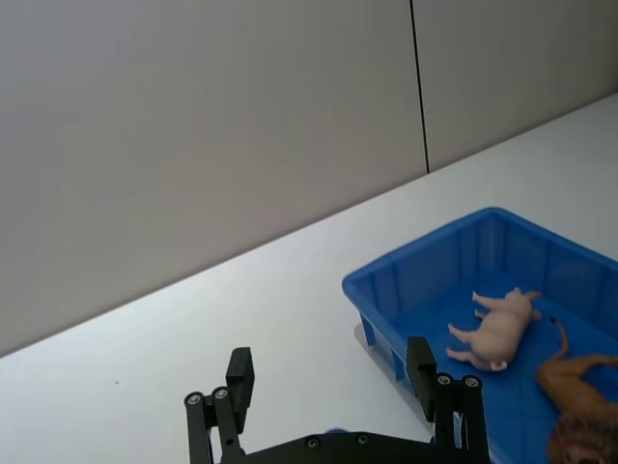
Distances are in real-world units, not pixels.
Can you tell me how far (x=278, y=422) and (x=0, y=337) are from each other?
1.283 feet

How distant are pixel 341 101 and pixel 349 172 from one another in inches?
4.06

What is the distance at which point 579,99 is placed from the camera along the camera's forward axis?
679 mm

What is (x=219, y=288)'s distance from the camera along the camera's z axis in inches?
18.98

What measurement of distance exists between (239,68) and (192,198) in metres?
0.173

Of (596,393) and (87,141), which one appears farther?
(87,141)

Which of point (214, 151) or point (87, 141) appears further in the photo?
point (214, 151)

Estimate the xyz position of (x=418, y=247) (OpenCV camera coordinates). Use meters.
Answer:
(0.097, 0.020, 0.344)

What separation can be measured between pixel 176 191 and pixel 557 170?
0.521m

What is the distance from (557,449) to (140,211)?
1.527 ft

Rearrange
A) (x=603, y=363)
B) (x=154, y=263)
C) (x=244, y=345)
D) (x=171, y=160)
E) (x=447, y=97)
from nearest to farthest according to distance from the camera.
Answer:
(x=603, y=363)
(x=244, y=345)
(x=171, y=160)
(x=154, y=263)
(x=447, y=97)

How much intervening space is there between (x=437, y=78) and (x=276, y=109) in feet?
0.825

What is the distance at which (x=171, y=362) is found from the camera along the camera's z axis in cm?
39.4

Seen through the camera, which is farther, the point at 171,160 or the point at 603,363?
the point at 171,160

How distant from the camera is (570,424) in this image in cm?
23.3

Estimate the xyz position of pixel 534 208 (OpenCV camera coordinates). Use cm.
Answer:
(27.9, -2.2, 47.0)

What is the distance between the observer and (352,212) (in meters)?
0.566

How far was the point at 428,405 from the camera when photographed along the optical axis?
14.8 centimetres

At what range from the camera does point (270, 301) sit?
1.451 ft

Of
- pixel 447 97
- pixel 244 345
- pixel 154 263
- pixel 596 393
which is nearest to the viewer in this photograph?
pixel 596 393

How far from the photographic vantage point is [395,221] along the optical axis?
1.701ft

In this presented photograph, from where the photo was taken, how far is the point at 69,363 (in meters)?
0.425

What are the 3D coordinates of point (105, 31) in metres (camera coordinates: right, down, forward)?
(-0.212, -0.201, 0.389)
